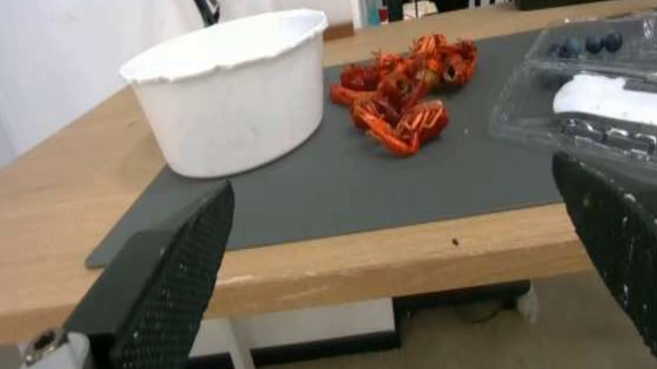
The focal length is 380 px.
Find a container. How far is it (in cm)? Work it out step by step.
Location: (231, 95)
Opposite edges: (150, 123), (322, 68)
Size in the image = √((322 − 150)² + (123 − 68)²) = 181 px
Actual size ≈ 18.0 cm
Distance = focal length × actual size / size in the image = 380 × 18.0 / 181 = 37.8 cm
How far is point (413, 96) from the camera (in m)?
0.408
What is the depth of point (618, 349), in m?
1.061
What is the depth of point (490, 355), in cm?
111.0
